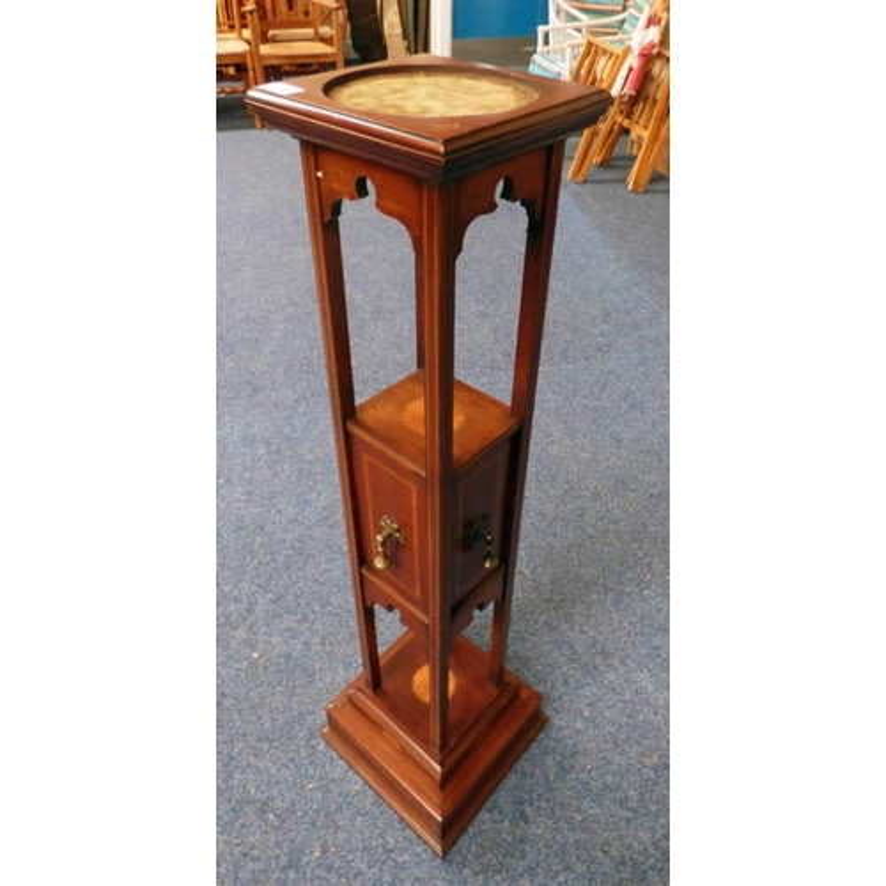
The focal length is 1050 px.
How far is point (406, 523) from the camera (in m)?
1.486
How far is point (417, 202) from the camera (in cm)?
120.6
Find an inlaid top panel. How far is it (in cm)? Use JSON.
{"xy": [427, 114], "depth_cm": 125.6}
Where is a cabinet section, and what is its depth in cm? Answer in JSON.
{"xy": [406, 491], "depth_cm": 144.9}
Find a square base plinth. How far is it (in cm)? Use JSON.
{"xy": [406, 739], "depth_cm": 174.1}
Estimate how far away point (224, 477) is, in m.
2.447
